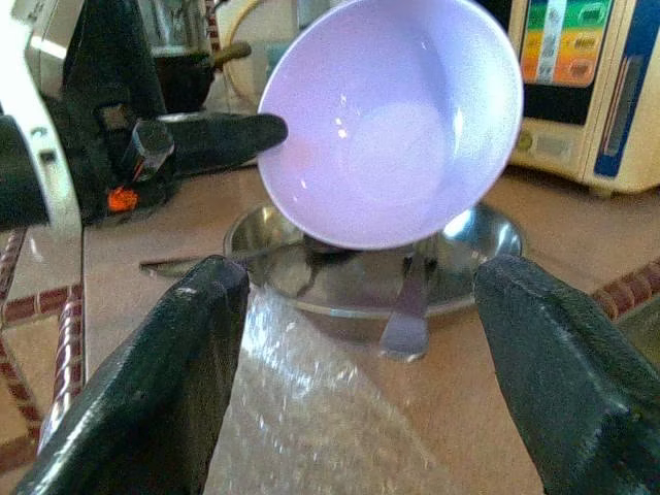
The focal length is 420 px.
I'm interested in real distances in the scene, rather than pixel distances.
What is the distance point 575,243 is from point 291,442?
0.25m

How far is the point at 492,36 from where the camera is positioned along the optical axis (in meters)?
0.21

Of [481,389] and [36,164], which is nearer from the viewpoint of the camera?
[36,164]

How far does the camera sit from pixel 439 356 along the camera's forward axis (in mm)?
205

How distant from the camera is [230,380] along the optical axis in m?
0.09

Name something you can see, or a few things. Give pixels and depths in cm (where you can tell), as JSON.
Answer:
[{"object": "steel bowl", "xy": [361, 279], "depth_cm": 27.3}, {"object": "spoon", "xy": [407, 310]}]

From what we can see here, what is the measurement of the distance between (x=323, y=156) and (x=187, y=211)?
7.09 inches

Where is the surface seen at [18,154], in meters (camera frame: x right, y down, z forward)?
(-0.113, -0.031, 0.148)

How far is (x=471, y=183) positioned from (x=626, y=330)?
0.471ft

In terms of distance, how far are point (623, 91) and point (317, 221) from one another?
0.26 m

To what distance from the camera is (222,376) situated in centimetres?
8.0

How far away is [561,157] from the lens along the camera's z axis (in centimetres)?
36.3

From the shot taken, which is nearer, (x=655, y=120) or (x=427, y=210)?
(x=427, y=210)

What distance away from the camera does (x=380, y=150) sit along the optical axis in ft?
0.89

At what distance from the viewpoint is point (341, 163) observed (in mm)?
273

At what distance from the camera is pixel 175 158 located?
0.625 feet

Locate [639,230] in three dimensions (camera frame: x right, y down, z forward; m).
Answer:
(0.241, -0.008, 0.319)

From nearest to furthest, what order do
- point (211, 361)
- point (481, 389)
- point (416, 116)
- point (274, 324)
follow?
point (211, 361)
point (481, 389)
point (274, 324)
point (416, 116)
